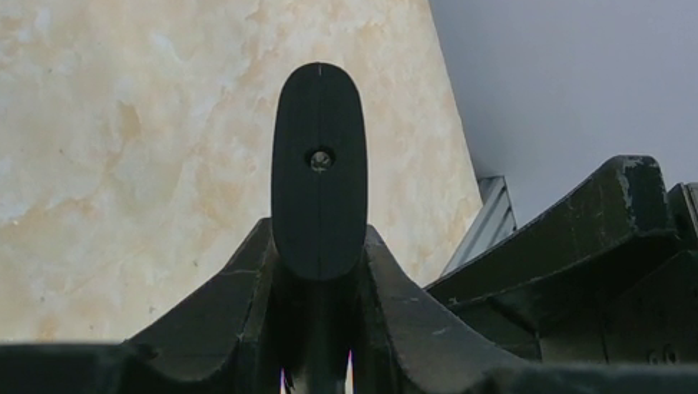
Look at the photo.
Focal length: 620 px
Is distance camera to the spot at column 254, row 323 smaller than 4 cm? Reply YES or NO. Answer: NO
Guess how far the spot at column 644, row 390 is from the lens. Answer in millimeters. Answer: The camera sees the spot at column 644, row 390 at a depth of 36 mm.
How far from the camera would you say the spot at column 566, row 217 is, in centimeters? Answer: Measured from the camera, the spot at column 566, row 217 is 16.2 cm away.
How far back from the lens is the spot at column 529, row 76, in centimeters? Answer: The spot at column 529, row 76 appears at a camera distance of 71.8 cm.
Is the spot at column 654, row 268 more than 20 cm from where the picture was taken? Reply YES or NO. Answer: NO
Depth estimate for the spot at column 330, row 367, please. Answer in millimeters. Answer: The depth of the spot at column 330, row 367 is 120 mm.
